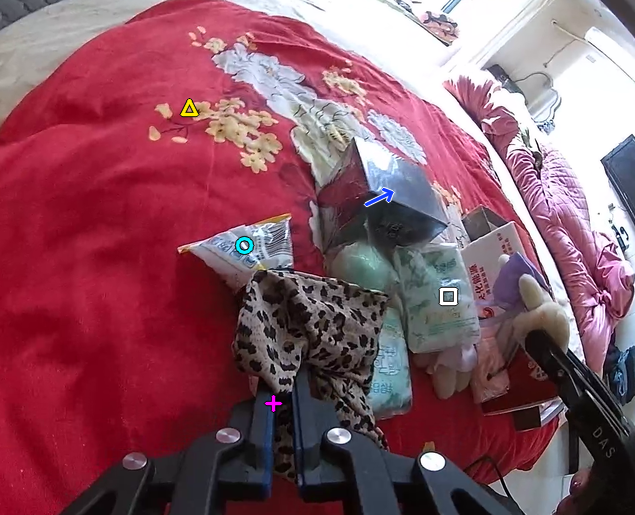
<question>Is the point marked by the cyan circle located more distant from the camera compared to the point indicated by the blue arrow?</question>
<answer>No</answer>
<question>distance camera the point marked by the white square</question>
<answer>Around 19.4 cm</answer>
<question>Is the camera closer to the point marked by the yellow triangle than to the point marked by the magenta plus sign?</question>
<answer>No</answer>
